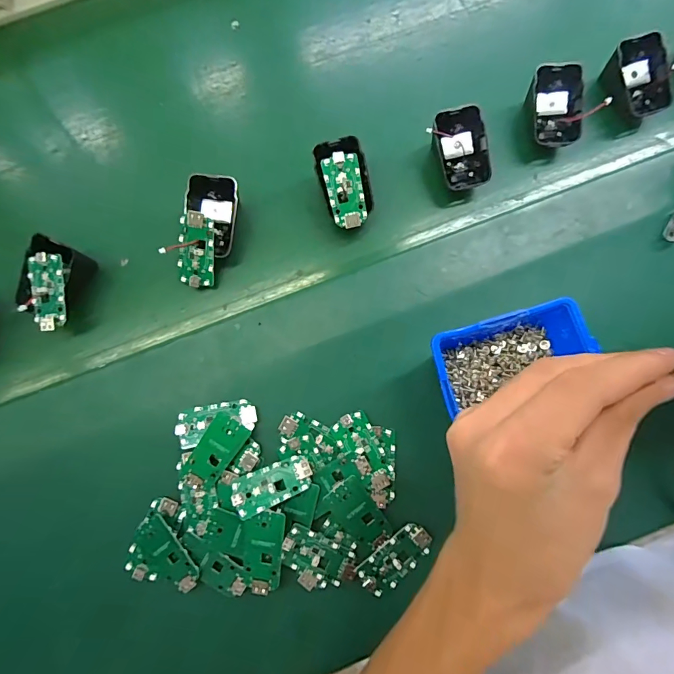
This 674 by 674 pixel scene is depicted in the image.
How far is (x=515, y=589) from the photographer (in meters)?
0.167

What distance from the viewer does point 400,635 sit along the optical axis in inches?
8.39

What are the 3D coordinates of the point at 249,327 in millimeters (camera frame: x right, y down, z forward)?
(-77, -8, 346)

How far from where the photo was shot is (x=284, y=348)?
340mm

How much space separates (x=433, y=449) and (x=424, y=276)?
0.153 meters

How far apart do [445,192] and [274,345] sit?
0.730 ft

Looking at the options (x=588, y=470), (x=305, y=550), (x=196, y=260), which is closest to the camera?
(x=588, y=470)

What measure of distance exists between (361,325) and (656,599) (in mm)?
249

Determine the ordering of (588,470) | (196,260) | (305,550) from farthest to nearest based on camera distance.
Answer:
1. (196,260)
2. (305,550)
3. (588,470)

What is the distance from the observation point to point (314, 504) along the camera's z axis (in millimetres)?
313

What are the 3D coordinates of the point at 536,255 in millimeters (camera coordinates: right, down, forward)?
(182, -74, 357)

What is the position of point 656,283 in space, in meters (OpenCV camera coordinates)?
(0.281, -0.047, 0.344)

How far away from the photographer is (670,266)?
348 millimetres

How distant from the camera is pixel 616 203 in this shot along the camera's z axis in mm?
365

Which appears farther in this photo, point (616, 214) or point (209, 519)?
point (616, 214)

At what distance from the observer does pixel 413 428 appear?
339mm

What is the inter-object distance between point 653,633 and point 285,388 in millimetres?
263

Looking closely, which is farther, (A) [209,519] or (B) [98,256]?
(B) [98,256]

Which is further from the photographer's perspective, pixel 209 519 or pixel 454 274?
pixel 454 274

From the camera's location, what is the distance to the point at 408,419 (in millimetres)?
340

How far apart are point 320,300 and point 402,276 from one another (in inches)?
3.06

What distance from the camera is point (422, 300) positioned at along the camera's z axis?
1.144 ft

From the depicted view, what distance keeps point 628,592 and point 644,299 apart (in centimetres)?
23.8
